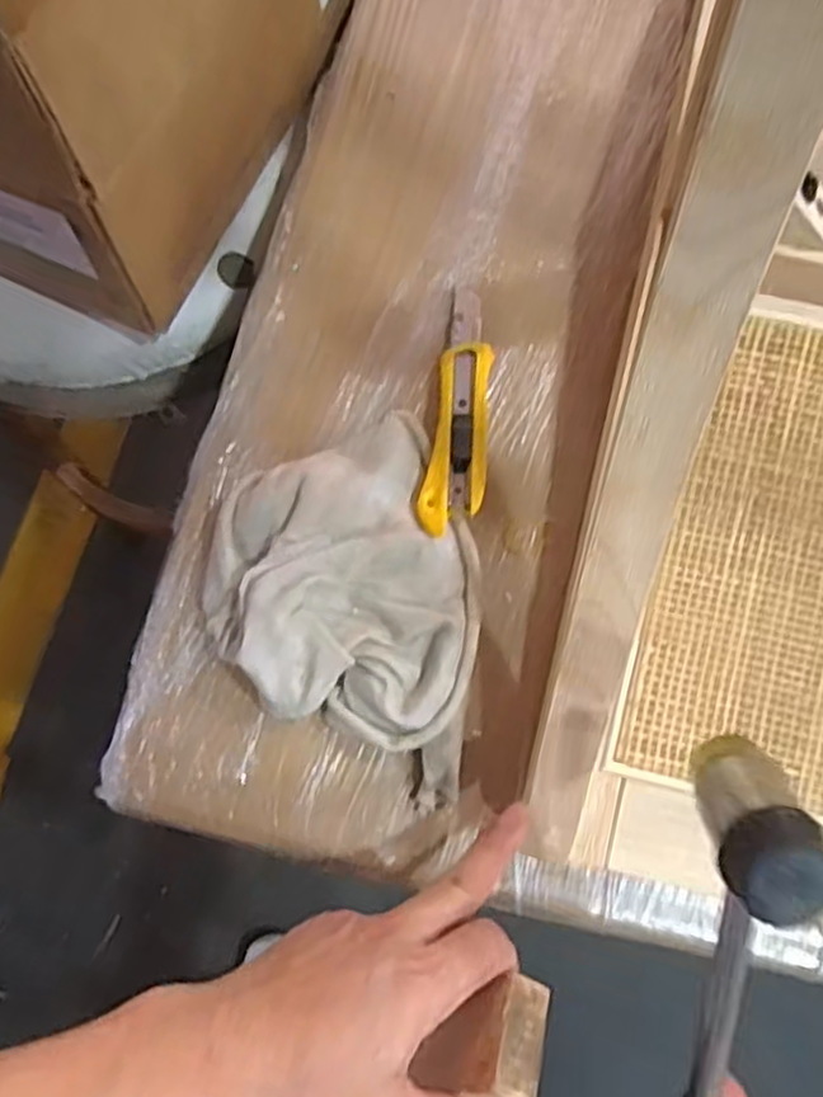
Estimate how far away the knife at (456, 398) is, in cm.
53.5
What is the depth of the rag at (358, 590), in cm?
49.5
